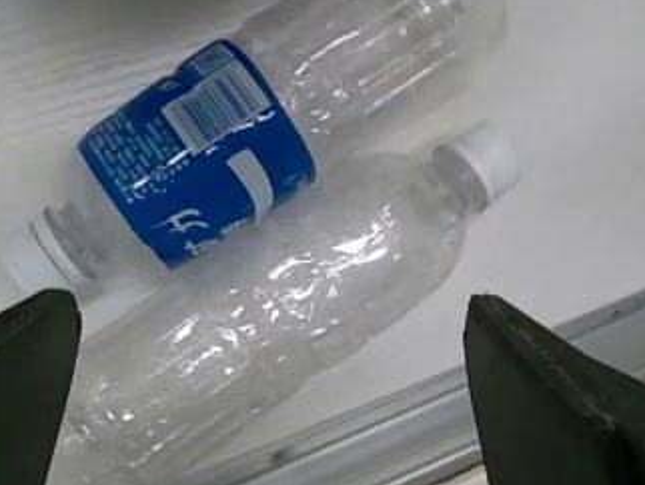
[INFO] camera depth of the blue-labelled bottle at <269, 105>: 10.8 inches
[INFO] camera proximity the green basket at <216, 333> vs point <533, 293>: no green basket in view
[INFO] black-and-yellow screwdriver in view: no
